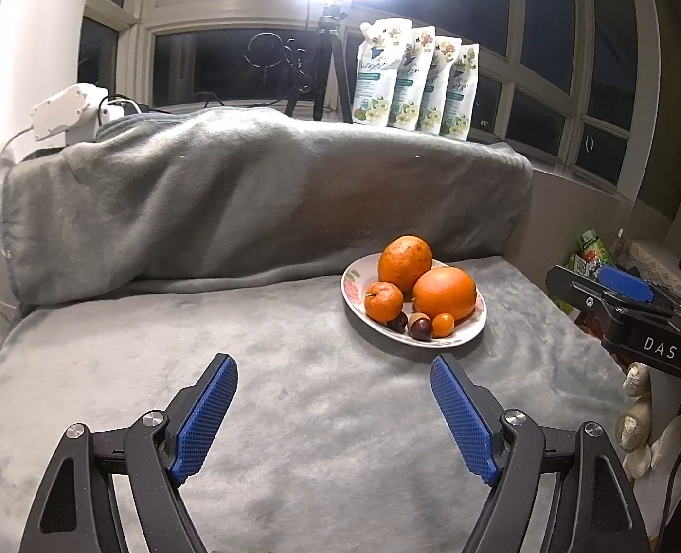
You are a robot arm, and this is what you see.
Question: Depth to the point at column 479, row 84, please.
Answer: about 108.6 cm

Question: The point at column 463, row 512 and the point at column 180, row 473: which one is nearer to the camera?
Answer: the point at column 180, row 473

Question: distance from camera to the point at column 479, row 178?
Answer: about 40.8 cm

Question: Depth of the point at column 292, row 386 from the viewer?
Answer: about 25.5 cm

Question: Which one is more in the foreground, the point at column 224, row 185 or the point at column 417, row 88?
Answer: the point at column 224, row 185

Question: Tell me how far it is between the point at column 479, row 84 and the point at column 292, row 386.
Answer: about 148.5 cm

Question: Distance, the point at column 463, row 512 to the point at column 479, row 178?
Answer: about 42.9 cm

